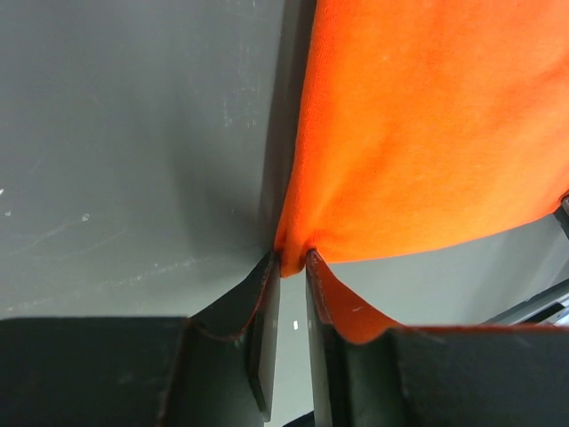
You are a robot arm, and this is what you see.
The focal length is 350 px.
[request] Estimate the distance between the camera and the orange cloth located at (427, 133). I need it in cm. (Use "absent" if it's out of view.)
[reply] approx. 14.6 centimeters
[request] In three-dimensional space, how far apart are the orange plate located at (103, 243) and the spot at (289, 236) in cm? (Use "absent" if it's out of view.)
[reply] absent
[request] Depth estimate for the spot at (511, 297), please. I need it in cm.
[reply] approx. 34.4 centimeters
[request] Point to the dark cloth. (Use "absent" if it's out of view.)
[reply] absent
